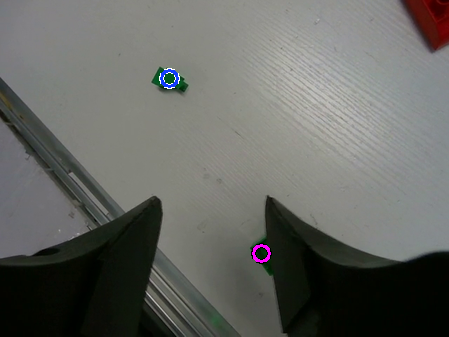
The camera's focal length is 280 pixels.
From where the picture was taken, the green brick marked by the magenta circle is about 10.2 in away.
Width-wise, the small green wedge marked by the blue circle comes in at 0.8 in.
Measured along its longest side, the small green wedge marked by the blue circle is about 1.4 in.
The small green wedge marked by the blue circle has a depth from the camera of 11.3 in.
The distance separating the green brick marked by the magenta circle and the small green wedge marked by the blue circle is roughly 7.9 in.
